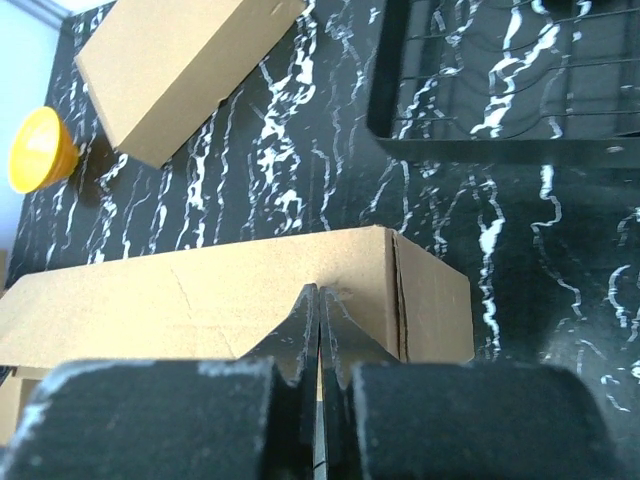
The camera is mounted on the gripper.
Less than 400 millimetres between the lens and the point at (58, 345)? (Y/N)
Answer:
Y
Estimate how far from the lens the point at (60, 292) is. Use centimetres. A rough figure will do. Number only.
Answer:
24
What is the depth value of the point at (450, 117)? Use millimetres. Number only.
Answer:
326
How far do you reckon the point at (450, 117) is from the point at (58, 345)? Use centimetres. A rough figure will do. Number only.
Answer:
32
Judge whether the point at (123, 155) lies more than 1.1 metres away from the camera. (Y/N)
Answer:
N
